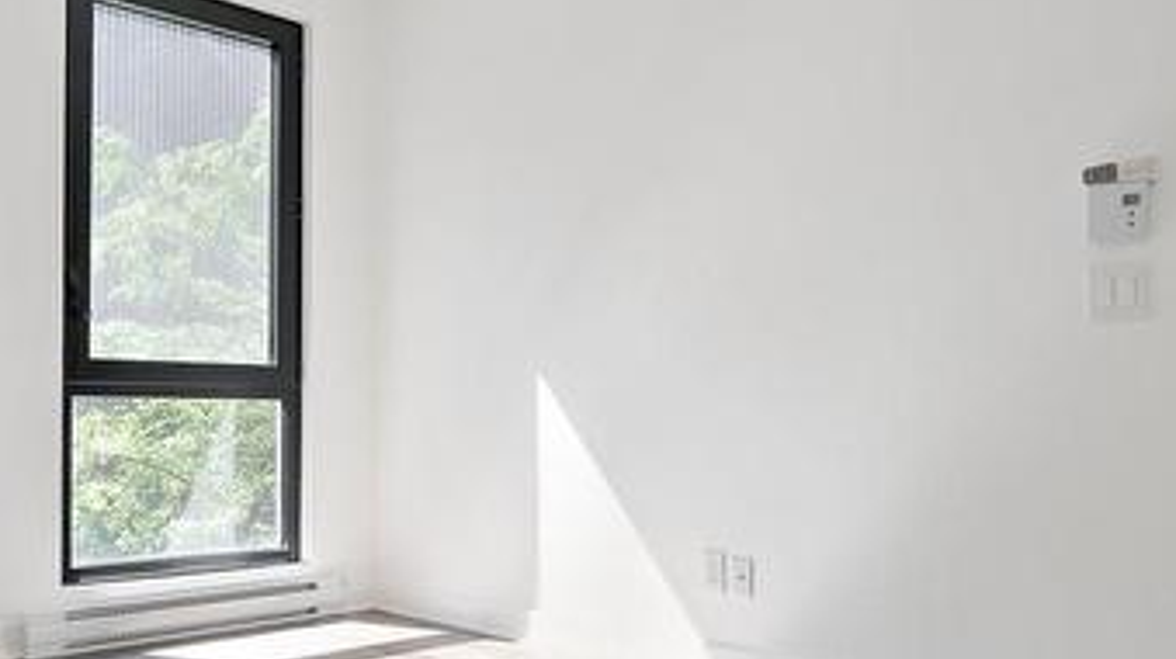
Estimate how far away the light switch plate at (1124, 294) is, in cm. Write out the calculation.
Edges: (1120, 259), (1120, 320)
Physical size ≈ 15.9 cm
Size in the image = 320 − 259 = 61 px
Focal length ≈ 1100 px
Depth = focal length × physical size / size in the image = 1100 × 15.9 / 61 = 286.7 cm
